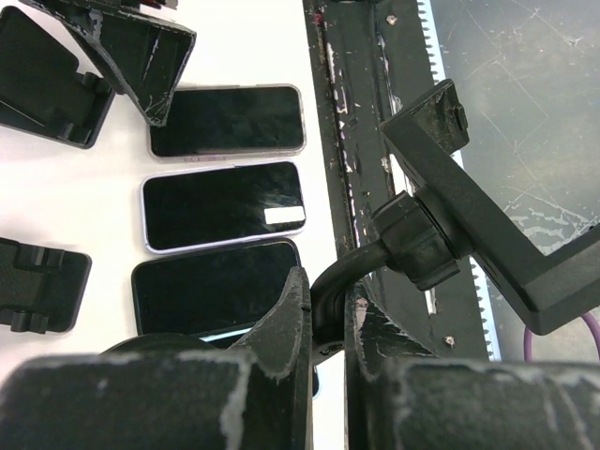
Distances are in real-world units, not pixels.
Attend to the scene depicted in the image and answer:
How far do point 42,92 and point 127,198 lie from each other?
10.7cm

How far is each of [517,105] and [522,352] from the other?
0.270 metres

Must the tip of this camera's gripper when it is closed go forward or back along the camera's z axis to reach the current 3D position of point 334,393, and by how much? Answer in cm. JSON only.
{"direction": "back", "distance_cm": 5.1}

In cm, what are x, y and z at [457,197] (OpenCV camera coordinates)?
(4.6, -0.8, 11.3)

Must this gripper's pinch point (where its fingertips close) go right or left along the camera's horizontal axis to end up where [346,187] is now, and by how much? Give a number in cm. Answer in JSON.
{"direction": "right", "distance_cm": 3.6}

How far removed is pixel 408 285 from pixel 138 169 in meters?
0.285

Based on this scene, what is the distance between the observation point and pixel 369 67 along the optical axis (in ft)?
1.432

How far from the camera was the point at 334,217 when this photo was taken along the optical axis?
1.330 feet

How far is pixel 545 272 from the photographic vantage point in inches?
3.79

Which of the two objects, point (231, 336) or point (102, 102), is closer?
point (231, 336)

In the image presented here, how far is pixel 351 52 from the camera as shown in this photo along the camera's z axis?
43.9cm

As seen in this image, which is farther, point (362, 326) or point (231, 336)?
point (231, 336)

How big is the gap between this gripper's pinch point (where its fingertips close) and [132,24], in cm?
22.7

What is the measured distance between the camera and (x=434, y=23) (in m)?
0.451

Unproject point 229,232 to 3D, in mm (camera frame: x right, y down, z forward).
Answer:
(-65, 7, 385)

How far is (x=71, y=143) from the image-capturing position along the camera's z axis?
15.46 inches

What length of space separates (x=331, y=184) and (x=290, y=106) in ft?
0.293

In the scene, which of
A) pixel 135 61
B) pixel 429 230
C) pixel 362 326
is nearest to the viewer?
pixel 362 326

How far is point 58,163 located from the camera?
1.309 feet

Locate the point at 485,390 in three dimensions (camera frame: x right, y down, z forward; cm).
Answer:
(1.5, 1.3, 3.1)

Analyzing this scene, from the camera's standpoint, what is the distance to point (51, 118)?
0.364m

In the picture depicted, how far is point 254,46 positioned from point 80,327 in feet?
1.051

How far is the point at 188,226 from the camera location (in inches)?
15.12

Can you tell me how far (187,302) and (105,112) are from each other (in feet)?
0.653

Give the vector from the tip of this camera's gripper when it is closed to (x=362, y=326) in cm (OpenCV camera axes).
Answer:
(0.2, 0.4, -5.9)

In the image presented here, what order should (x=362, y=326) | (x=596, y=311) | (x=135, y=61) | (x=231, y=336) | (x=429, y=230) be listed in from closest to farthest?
(x=362, y=326) < (x=429, y=230) < (x=135, y=61) < (x=231, y=336) < (x=596, y=311)

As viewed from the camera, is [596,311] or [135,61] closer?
[135,61]
